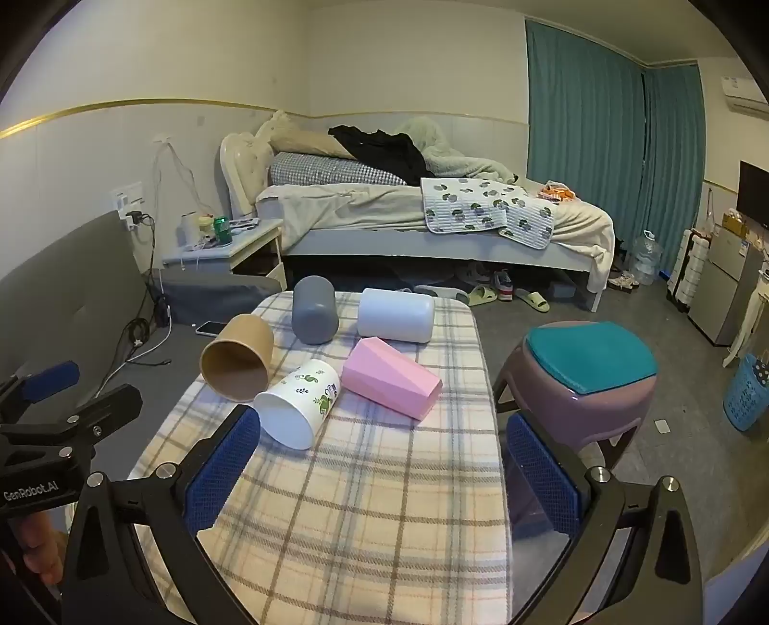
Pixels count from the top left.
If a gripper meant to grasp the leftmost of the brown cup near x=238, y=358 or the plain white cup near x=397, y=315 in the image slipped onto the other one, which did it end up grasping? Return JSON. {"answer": "the plain white cup"}
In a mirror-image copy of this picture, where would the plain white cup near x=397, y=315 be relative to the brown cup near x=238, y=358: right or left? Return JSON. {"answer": "left"}
